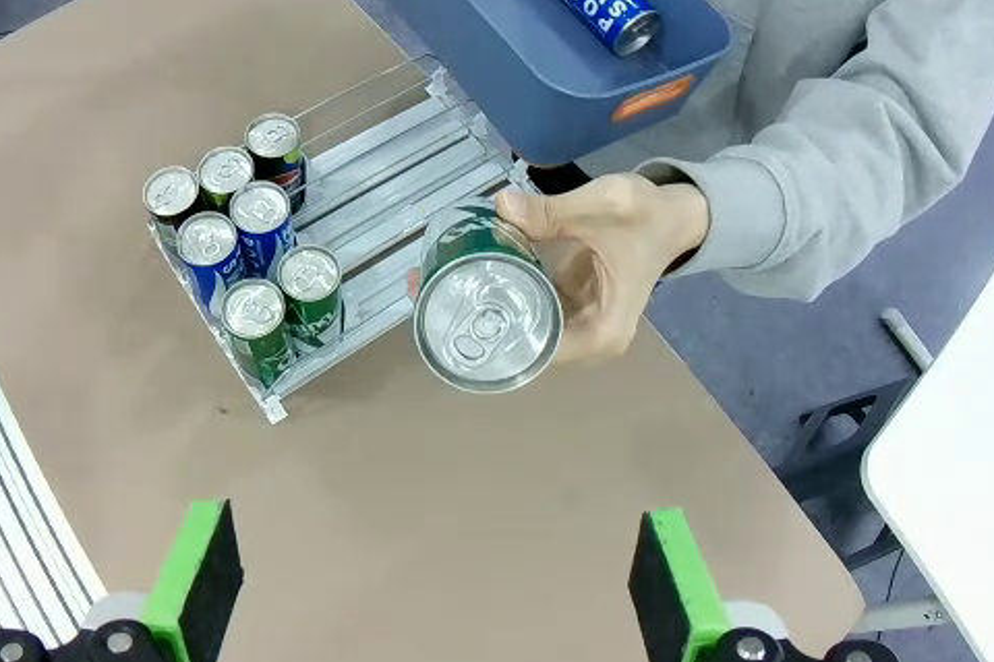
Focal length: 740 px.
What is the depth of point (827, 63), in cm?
54.8
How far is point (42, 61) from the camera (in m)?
0.843
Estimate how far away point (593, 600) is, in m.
0.641
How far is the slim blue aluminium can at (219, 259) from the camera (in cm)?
62.6
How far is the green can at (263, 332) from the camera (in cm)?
59.5
